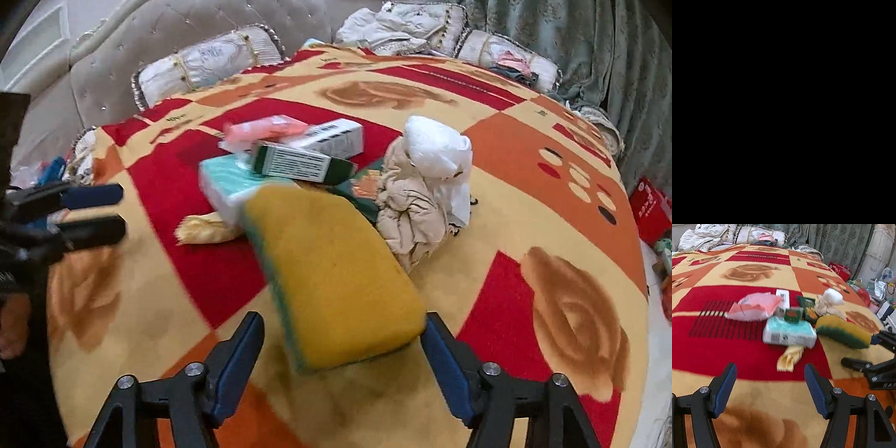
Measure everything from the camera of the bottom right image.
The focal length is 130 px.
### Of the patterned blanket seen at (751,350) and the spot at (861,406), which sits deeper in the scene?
The patterned blanket seen at (751,350)

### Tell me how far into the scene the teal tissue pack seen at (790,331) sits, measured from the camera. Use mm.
179 millimeters

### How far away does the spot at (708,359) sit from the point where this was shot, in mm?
155 millimeters

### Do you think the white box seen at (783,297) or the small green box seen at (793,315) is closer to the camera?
The small green box

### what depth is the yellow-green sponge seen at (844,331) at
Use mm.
197 millimeters

